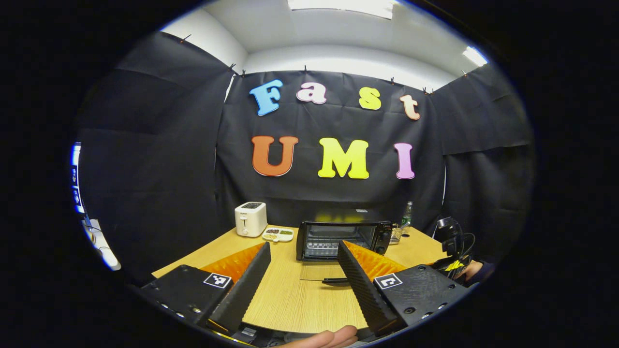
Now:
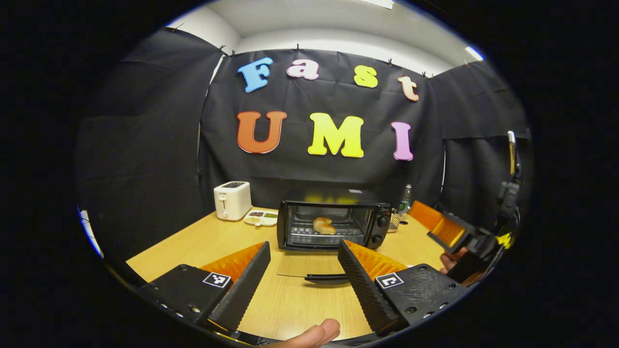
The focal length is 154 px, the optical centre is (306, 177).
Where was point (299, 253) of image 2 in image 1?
[315, 263]
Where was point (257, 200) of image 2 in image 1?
[273, 219]
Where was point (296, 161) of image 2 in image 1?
[307, 183]
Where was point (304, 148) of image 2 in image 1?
[315, 171]
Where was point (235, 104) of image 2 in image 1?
[249, 128]
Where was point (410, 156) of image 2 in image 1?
[411, 175]
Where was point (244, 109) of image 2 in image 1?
[258, 133]
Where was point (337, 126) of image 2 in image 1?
[345, 150]
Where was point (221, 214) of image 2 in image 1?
[241, 231]
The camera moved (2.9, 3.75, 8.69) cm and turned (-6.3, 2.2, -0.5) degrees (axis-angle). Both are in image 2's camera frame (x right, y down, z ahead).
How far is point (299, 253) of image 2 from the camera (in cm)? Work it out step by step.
Match in image 1: (315, 263)
Lens distortion: too large to triangulate
Depth: about 40.6 cm
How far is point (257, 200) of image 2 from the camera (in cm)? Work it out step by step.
Match in image 1: (273, 219)
Lens distortion: too large to triangulate
Depth: about 83.4 cm
